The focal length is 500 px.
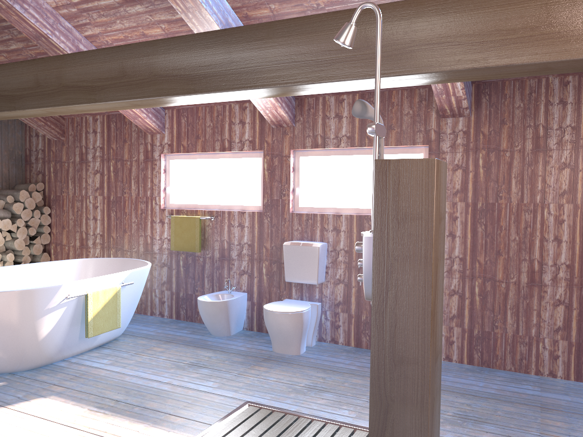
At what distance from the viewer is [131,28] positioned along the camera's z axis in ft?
13.5

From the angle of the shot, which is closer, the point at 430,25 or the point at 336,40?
the point at 336,40

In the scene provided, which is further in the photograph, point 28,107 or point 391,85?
point 28,107

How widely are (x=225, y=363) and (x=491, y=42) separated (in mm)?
2903

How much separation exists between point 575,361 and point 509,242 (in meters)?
0.97

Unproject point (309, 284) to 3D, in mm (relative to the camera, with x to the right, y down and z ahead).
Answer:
(164, 606, 4613)

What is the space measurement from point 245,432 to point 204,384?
0.81m

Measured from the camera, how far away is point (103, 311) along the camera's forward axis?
4023 mm

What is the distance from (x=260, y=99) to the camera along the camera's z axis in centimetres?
432

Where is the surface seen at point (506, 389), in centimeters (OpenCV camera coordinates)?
(149, 119, 350)

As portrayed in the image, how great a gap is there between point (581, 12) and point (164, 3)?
2.77 metres

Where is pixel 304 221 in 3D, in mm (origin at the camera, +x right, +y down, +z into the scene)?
(117, 23, 4615)

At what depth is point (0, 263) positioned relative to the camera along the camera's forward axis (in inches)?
224

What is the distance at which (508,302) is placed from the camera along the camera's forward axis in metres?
3.86

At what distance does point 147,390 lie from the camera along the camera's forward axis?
134 inches

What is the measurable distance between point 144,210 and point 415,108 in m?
3.05

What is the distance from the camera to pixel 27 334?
3.56 metres

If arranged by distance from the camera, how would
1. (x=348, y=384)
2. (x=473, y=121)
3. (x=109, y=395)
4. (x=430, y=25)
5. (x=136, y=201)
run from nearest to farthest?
(x=430, y=25) < (x=109, y=395) < (x=348, y=384) < (x=473, y=121) < (x=136, y=201)

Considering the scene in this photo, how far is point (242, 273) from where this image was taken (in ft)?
16.2

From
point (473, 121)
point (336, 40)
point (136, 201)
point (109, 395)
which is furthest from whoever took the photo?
point (136, 201)

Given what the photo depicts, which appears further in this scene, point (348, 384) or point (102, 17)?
point (102, 17)

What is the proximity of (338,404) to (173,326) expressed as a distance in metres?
2.35

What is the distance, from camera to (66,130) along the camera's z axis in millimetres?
6007
